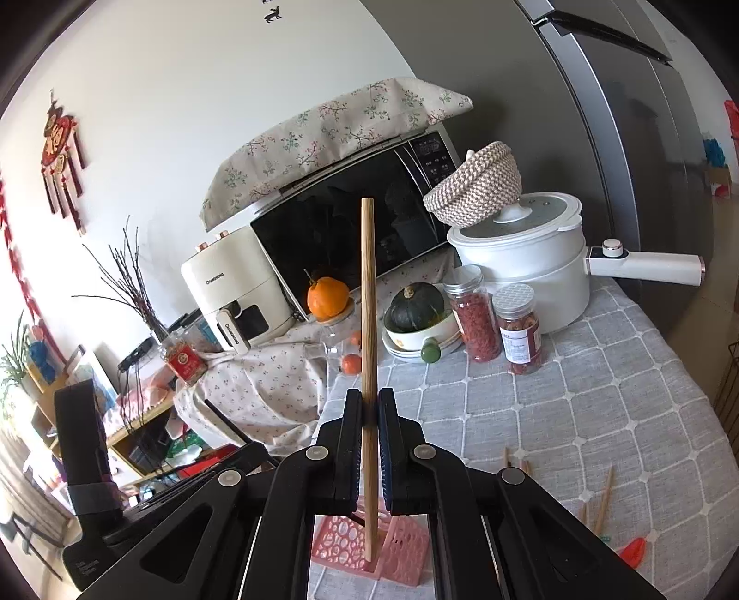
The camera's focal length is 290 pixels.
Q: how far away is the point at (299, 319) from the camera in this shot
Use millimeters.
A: about 714mm
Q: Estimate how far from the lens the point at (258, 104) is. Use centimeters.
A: about 64.6cm
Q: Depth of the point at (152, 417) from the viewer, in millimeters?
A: about 704mm
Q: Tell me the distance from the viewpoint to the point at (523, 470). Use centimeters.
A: about 25.4cm
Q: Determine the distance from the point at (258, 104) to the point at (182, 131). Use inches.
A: about 11.0in
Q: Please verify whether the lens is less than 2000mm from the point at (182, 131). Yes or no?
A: yes
